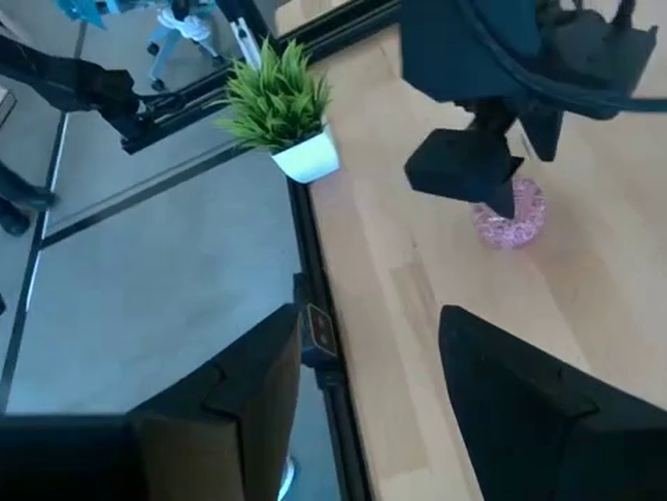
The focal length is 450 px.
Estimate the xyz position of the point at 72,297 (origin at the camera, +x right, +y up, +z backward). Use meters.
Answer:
(-1.132, -0.202, -1.954)

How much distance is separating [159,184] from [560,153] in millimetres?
1972

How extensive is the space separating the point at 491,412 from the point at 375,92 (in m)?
0.55

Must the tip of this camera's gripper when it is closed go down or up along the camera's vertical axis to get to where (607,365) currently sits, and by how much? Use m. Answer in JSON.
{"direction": "down", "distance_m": 0.069}

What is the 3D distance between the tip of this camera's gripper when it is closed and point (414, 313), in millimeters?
320

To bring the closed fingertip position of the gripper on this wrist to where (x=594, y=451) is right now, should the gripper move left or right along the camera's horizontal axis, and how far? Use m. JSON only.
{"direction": "right", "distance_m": 0.021}

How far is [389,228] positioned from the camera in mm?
474

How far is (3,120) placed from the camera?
123.68 inches

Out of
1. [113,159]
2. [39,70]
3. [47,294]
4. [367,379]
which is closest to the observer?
[367,379]

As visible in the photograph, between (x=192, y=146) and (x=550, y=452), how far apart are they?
7.398 ft

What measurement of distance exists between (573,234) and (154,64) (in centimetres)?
261.2

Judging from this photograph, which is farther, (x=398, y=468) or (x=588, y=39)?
(x=398, y=468)

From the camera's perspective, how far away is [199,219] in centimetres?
188.5

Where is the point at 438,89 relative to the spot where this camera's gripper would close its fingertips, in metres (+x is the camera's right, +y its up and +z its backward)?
(0.044, 0.102, -0.126)

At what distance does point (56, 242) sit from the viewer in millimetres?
2206

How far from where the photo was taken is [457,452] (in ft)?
1.16

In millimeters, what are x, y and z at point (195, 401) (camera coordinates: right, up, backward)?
(-19, -21, -62)

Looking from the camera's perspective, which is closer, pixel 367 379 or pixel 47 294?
pixel 367 379

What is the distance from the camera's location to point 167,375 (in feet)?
5.15

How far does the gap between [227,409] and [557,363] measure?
0.179 feet

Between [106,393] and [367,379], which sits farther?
[106,393]

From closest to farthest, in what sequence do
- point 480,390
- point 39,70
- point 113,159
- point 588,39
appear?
1. point 480,390
2. point 588,39
3. point 39,70
4. point 113,159

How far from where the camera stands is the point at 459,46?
219mm

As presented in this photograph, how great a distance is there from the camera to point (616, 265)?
371 mm

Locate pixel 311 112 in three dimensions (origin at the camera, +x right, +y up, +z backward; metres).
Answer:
(-0.022, 0.143, -0.467)

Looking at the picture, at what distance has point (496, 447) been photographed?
0.08 meters

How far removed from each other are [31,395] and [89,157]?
1.29m
